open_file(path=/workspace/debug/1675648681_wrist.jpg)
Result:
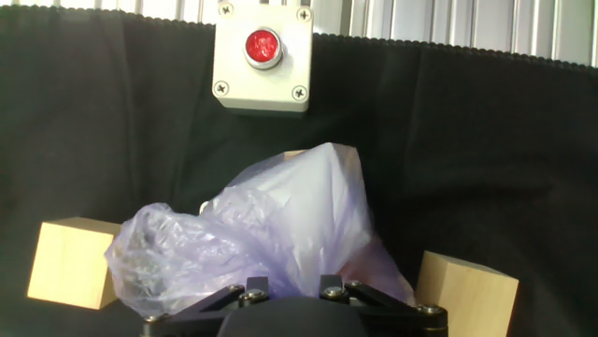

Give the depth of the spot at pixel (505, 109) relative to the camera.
The spot at pixel (505, 109) sits about 391 mm away.
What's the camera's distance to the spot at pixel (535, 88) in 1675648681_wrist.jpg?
393 mm from the camera.
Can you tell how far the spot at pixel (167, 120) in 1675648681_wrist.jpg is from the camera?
Somewhere near 390 mm.
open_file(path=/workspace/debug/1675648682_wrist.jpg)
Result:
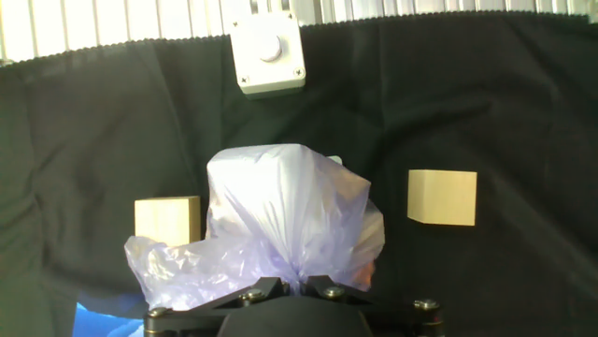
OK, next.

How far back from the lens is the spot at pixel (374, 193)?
Somewhere near 527 mm.
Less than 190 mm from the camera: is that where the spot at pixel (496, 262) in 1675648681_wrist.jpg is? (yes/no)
No
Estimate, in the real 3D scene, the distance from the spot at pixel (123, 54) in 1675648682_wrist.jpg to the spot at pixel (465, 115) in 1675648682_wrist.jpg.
roughly 431 mm
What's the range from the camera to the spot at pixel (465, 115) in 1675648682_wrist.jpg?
It's roughly 528 mm from the lens.
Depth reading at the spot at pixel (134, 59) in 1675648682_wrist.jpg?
The depth is 523 mm.
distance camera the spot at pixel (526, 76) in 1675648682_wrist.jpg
It's about 531 mm away.
